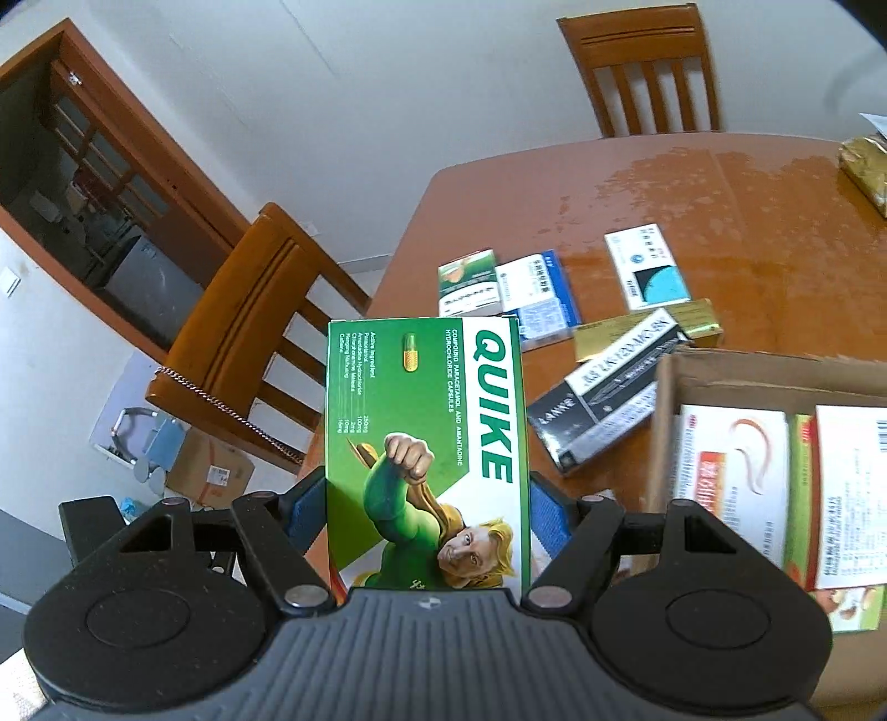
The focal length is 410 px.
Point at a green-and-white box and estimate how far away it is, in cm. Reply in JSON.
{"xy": [426, 419], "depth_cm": 12.1}
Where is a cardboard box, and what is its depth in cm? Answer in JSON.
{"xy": [210, 471], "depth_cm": 140.8}
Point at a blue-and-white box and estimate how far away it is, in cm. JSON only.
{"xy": [534, 289], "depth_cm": 41.0}
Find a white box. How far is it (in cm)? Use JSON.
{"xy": [734, 451], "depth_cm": 20.9}
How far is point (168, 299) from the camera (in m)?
2.169
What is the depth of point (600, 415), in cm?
29.3
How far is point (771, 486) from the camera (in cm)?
18.5
